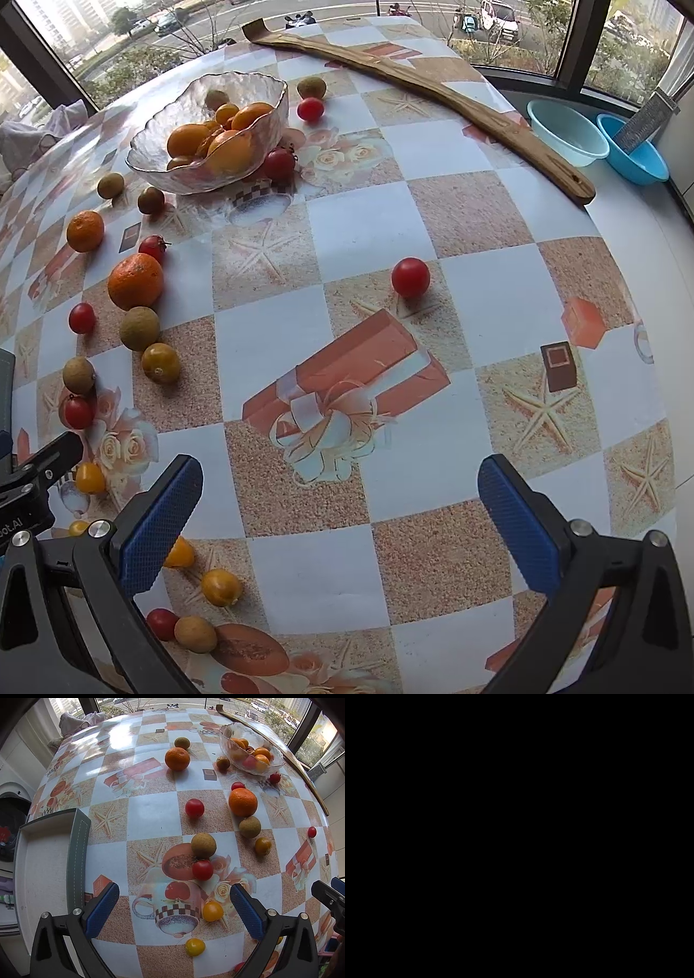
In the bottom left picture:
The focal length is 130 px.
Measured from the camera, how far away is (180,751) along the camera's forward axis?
0.497 feet

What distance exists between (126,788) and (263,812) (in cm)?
20.3

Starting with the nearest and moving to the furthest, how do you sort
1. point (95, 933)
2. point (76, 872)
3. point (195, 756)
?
point (95, 933) → point (76, 872) → point (195, 756)

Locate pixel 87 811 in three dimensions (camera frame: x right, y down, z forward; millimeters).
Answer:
(-131, -51, 165)

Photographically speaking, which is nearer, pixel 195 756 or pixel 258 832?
pixel 258 832

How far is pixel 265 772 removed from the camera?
0.15 m

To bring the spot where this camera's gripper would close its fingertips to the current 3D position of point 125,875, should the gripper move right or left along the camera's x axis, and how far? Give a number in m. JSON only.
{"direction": "left", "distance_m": 0.055}

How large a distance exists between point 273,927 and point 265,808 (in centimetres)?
17.3

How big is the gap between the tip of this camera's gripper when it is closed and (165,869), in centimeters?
1.8

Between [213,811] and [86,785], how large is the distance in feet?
0.70

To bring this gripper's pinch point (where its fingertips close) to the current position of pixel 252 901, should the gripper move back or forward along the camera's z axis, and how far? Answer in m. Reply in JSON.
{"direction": "back", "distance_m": 0.054}

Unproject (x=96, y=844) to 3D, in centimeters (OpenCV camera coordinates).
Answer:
(-10.0, -0.1, 15.1)

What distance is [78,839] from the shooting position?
13.0 centimetres

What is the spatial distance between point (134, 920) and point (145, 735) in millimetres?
334

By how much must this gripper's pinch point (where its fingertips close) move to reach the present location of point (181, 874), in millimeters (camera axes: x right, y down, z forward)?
(8, -4, 11)

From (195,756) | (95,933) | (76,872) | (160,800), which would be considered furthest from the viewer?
(195,756)

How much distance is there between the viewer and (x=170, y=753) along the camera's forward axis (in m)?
0.15

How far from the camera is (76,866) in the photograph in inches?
4.87

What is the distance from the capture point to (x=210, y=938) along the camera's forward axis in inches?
4.78

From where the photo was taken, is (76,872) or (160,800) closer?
(76,872)

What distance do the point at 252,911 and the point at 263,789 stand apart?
7.73 inches

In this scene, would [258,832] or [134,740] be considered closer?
[258,832]

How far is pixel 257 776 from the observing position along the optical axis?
0.584 feet

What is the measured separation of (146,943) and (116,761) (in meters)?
0.28

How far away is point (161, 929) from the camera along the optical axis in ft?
0.41

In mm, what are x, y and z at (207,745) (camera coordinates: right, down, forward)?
(64, -192, 197)
